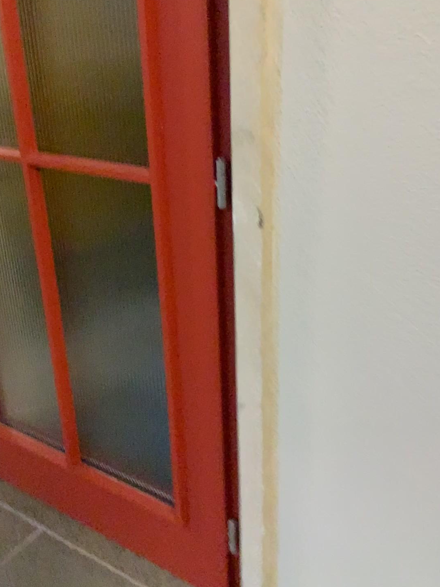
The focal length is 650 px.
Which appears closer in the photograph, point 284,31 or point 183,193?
point 284,31

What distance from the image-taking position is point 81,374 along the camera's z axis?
2.47 m

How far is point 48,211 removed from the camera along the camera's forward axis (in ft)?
9.67

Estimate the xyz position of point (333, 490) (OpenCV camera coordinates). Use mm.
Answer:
(216, 377, 1253)

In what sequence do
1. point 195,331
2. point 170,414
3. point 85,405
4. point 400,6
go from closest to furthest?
point 400,6 < point 195,331 < point 170,414 < point 85,405

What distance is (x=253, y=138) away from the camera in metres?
1.04

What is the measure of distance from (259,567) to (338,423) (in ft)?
1.48

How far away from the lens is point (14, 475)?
212 cm

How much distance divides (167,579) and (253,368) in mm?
863

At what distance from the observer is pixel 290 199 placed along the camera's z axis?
1.08 meters

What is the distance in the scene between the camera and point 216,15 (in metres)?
1.12

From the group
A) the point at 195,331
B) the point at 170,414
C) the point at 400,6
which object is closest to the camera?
the point at 400,6

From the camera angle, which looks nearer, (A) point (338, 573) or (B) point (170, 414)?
(A) point (338, 573)

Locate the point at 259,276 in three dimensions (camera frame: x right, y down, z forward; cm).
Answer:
(7, -3, 113)

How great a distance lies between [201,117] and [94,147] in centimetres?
201

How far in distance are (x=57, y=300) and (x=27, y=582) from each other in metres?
1.18

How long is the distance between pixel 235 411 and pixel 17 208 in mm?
1075

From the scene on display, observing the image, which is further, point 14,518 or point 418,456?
point 14,518

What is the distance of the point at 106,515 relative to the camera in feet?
6.12

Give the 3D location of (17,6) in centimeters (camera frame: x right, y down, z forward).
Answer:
(-45, -63, 142)

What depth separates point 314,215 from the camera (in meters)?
1.06

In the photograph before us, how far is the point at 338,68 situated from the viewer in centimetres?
95

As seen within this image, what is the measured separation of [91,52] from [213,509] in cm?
225
